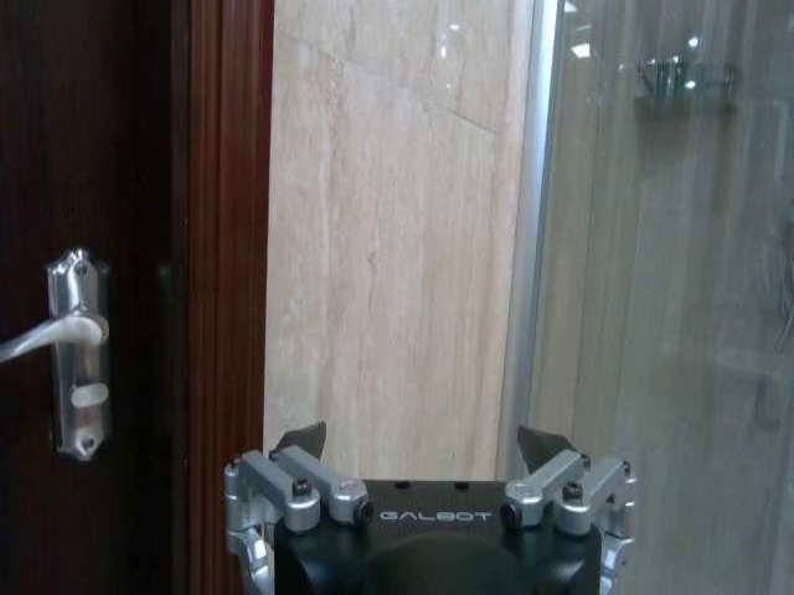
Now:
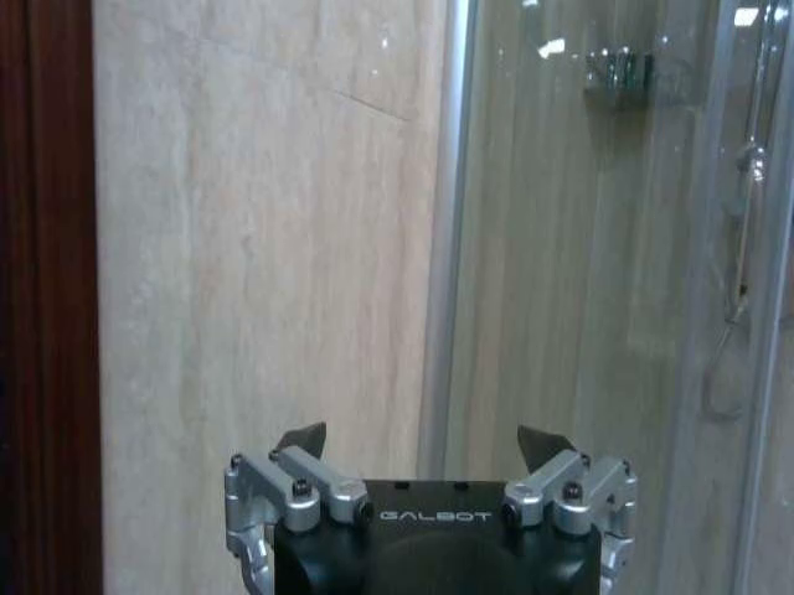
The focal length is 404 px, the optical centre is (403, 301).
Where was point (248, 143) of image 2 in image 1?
[377, 161]
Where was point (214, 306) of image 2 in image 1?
[345, 322]
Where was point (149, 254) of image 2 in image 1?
[297, 272]
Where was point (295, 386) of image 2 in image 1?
[405, 397]
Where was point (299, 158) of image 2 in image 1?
[415, 174]
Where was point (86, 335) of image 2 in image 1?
[255, 353]
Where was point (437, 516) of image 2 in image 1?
on the gripper
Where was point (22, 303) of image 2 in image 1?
[206, 323]
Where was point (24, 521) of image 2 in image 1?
[199, 533]
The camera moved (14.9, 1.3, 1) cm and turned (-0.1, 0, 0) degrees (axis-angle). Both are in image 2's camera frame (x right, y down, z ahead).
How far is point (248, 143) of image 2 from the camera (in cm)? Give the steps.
Match in image 1: (377, 161)
Lens distortion: small, but non-square pixels can throw off triangulation
Depth by eye ≈ 46.8 cm
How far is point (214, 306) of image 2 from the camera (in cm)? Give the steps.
Match in image 1: (345, 322)
Lens distortion: small
Without the rotation = (345, 322) rotated by (0.1, 0, 0) degrees = (345, 321)
Shift in x = 345 − 214 = 131 px
Pixels from centre = 345 − 403 = -58 px
Depth = (focal length × move right − pixels from centre × move ahead) ÷ shift = (404 × 14.9 − (-58) × 1) ÷ 131 = (6019.6 − (-58)) ÷ 131 = 6077.6 ÷ 131 = 46.4 cm
